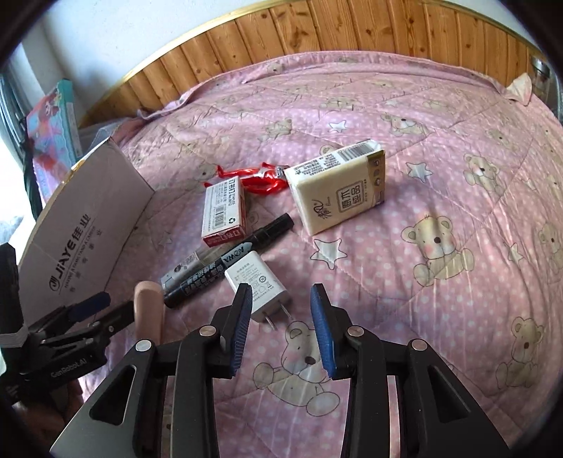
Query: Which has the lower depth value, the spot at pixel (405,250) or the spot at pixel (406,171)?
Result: The spot at pixel (405,250).
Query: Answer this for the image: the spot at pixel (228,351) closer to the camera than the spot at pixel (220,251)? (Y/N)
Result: Y.
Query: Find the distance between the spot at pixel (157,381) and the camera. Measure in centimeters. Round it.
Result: Approx. 6 cm.
